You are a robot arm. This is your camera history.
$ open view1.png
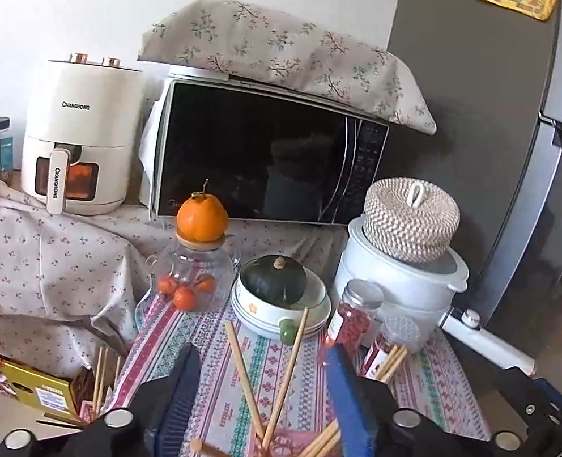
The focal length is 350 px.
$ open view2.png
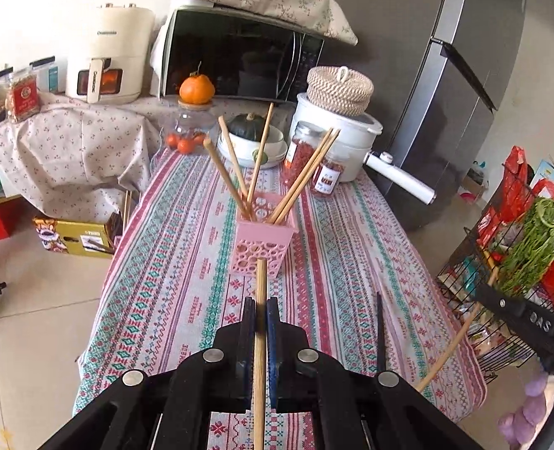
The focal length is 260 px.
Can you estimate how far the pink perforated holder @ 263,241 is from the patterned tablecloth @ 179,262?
13.1 cm
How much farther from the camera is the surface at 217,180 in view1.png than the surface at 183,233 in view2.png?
22.8 cm
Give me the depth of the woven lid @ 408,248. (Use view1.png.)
50.6 cm
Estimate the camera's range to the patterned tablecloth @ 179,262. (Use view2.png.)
35.4 cm
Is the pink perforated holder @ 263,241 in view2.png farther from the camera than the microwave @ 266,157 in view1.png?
no
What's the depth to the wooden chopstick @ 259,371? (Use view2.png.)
11.0 cm
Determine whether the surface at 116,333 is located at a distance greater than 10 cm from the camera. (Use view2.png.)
yes
